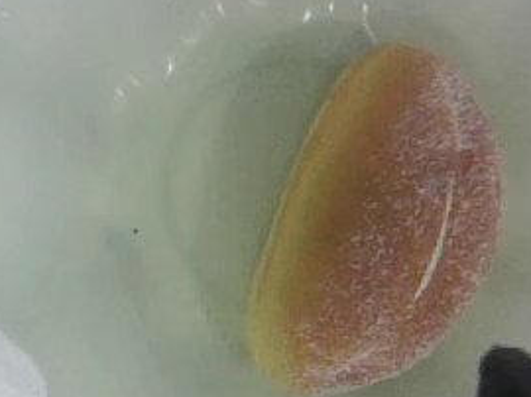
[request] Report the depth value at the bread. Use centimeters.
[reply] 27.2 centimetres
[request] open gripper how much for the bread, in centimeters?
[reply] 6.5 centimetres
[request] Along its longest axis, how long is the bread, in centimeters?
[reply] 10.9 centimetres
